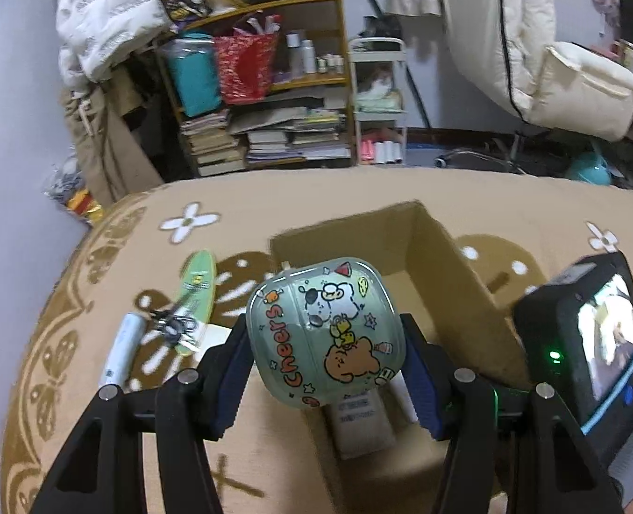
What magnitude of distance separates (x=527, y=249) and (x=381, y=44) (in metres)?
0.83

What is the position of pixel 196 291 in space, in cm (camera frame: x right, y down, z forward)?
(-15.1, 4.4, 34.2)

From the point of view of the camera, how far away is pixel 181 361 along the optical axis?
29.3 cm

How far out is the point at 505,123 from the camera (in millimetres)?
1145

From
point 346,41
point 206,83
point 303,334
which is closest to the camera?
point 303,334

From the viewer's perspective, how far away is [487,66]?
1.808ft

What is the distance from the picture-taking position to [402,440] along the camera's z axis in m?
0.22

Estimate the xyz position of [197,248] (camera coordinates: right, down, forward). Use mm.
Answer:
(-174, -12, 398)

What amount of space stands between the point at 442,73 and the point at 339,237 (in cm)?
125.4

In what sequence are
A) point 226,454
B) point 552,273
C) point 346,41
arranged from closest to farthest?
point 226,454 < point 552,273 < point 346,41

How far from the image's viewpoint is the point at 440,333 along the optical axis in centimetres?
27.3

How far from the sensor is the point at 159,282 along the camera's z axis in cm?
36.4

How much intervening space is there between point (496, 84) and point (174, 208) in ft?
2.75

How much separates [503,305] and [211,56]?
1052 mm

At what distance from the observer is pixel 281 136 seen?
1.08 metres

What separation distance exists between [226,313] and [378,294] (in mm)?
263

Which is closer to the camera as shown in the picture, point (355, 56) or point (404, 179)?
point (404, 179)

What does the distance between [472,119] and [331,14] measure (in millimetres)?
849

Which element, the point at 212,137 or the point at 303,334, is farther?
the point at 212,137

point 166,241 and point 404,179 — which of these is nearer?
point 166,241

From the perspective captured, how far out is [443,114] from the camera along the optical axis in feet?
3.92

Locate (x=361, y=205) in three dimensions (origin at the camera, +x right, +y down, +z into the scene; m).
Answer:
(0.067, -0.077, 0.426)

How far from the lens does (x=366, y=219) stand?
0.25 metres
